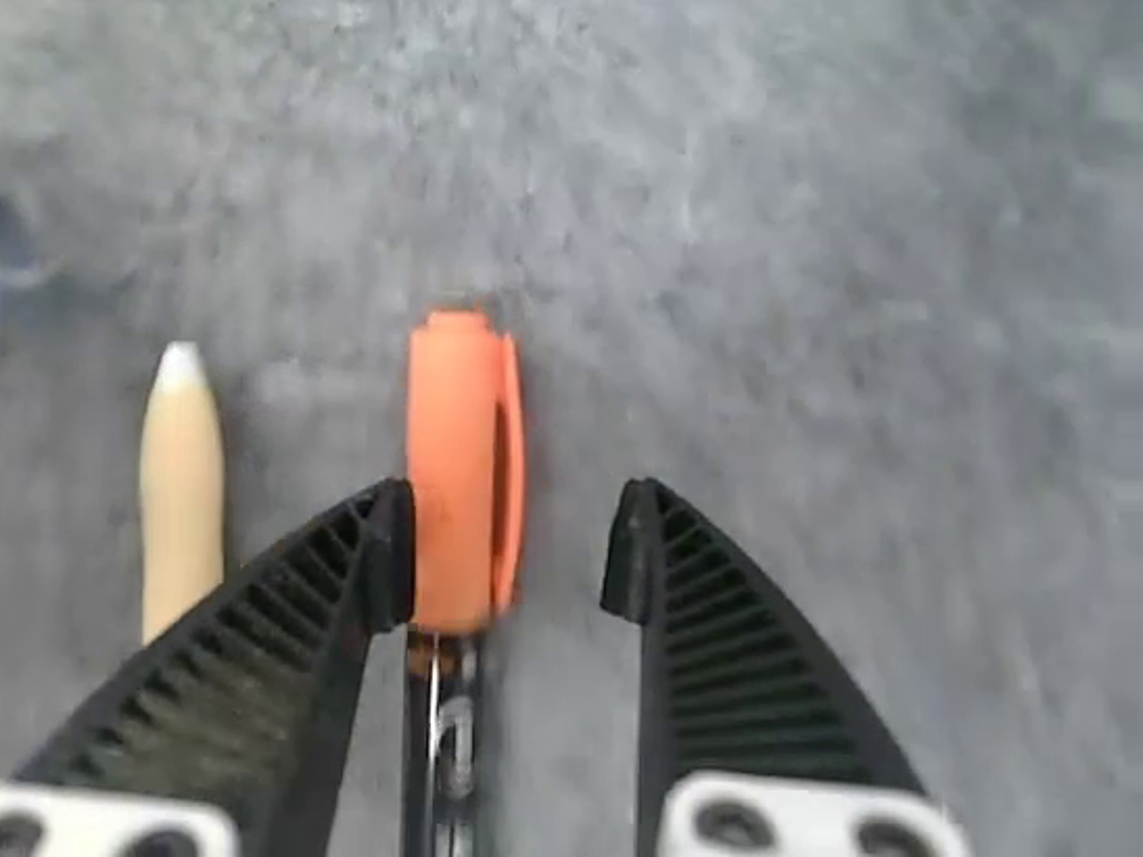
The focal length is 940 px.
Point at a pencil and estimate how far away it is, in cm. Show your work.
Position in the image: (184, 483)
Opposite edges: (138, 493), (224, 493)
Apparent size = 224 - 138 = 86 px
True size ~ 1.2 cm
Distance = focal length * true size / apparent size = 940 * 1.2 / 86 = 13.1 cm
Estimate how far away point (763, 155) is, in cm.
13.4
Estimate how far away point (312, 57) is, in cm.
13.6
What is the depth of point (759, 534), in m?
0.135
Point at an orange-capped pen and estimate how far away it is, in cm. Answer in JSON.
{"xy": [464, 460], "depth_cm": 12.7}
